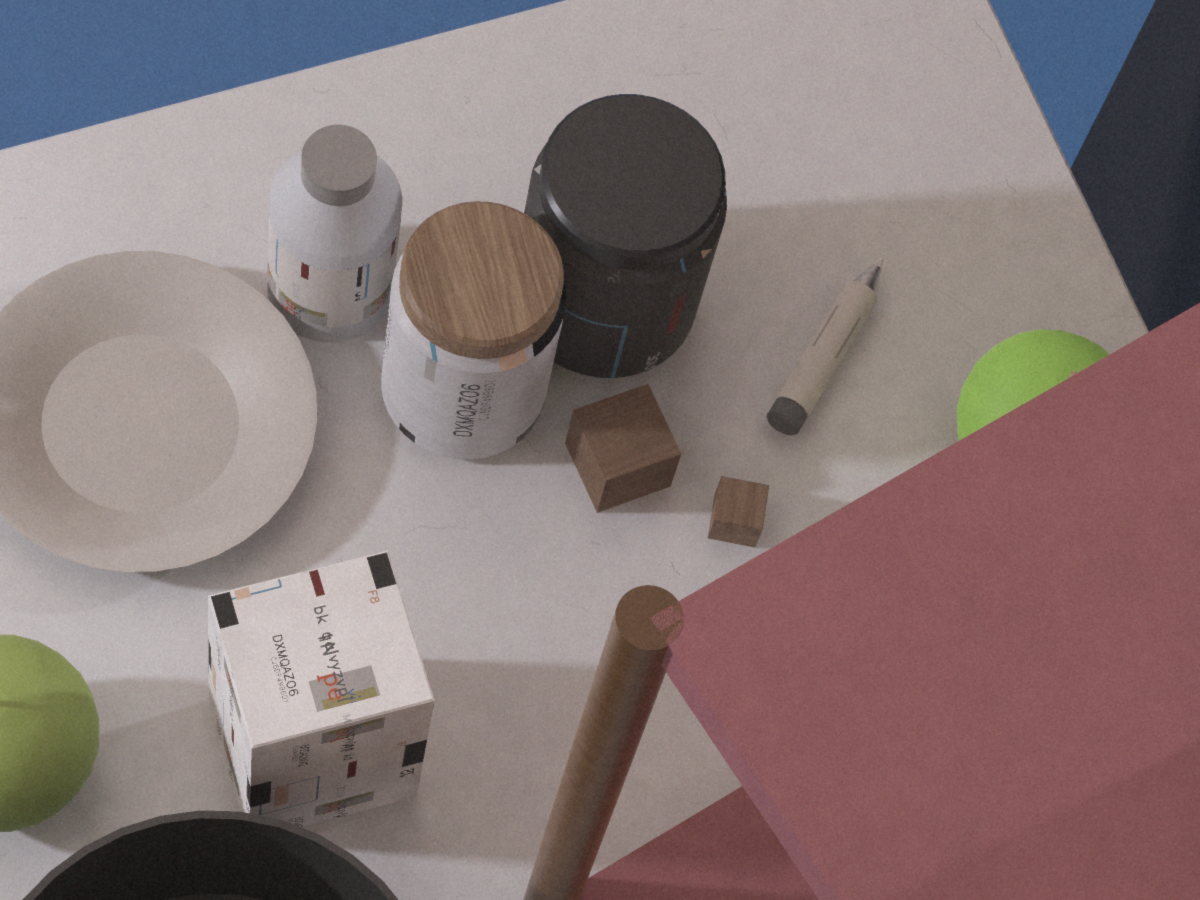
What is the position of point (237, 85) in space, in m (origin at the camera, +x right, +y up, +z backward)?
(-0.244, 0.246, -2.111)

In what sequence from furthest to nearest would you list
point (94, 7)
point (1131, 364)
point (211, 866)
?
point (94, 7), point (211, 866), point (1131, 364)

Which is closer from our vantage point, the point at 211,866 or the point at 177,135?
the point at 211,866

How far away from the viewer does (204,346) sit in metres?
1.322

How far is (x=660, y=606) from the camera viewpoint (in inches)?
37.33

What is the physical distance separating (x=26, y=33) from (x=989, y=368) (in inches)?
39.67

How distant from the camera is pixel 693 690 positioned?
3.094 feet

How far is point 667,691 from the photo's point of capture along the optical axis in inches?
50.69

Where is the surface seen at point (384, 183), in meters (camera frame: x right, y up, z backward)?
(-0.087, 0.108, -1.266)

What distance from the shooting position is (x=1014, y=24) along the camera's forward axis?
2.200 metres

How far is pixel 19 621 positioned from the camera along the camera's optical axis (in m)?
1.269

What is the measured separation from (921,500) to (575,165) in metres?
0.328

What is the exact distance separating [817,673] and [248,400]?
434 millimetres

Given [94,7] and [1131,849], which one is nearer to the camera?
[1131,849]

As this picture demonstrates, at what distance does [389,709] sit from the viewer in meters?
1.148

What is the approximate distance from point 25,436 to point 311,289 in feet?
0.436

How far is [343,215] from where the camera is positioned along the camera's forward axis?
1.253 m

